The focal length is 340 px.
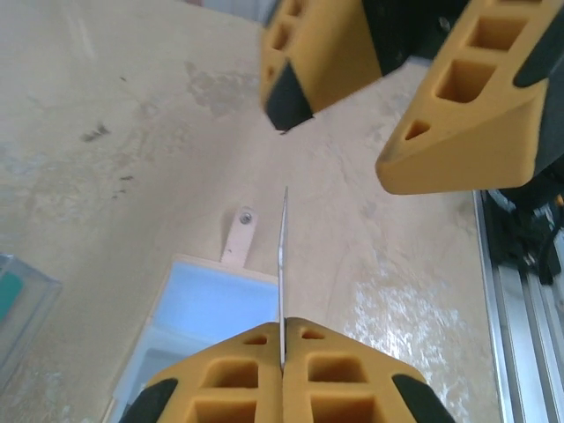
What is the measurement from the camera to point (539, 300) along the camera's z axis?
0.336 metres

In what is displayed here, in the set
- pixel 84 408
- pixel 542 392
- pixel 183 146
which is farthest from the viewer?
pixel 183 146

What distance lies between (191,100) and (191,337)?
0.942 feet

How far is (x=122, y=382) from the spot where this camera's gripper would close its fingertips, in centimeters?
21.2

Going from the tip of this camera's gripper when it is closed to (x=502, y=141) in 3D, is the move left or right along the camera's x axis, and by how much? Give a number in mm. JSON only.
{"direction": "right", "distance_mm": 52}

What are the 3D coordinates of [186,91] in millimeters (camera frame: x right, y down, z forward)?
(-117, -150, 436)

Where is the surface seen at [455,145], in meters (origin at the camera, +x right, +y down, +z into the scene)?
(0.043, -0.015, 0.082)

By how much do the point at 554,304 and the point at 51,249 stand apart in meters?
0.475

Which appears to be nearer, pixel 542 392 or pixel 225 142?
pixel 542 392

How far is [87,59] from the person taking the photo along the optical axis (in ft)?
1.458

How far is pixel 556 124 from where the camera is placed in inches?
3.26

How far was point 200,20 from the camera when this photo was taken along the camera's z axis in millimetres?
535

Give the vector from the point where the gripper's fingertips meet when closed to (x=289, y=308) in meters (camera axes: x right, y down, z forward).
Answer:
(0.009, 0.052, 0.203)

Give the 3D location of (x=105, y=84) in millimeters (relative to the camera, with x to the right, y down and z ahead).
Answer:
(-215, -155, 423)

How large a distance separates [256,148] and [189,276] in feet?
0.557

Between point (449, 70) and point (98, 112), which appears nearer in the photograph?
point (449, 70)

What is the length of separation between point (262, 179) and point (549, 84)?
312 mm

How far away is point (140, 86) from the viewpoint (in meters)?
0.429

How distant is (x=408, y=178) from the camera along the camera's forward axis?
0.092 metres

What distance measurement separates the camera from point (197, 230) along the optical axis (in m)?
0.327

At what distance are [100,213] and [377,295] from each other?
0.270 m

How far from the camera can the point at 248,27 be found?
54.4 cm

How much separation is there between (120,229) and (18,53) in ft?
1.007

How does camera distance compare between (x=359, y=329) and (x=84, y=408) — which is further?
(x=359, y=329)

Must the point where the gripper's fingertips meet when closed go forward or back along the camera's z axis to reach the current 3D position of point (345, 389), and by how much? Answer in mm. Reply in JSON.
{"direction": "back", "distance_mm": 35}

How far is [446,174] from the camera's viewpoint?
9.0 centimetres

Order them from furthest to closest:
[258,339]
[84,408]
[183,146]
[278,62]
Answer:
[183,146], [84,408], [278,62], [258,339]
